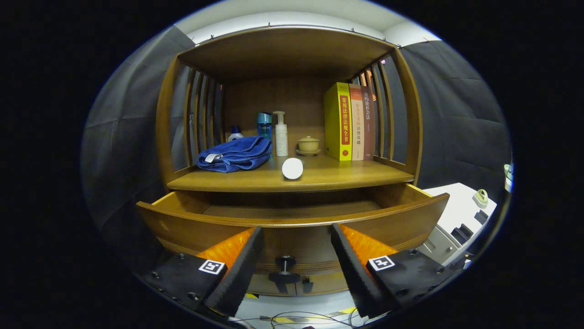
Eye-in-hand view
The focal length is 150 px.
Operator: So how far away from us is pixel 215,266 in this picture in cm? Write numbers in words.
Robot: six centimetres
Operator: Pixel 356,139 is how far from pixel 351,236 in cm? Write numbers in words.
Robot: thirty-eight centimetres
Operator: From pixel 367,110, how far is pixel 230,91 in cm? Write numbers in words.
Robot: fifty-seven centimetres
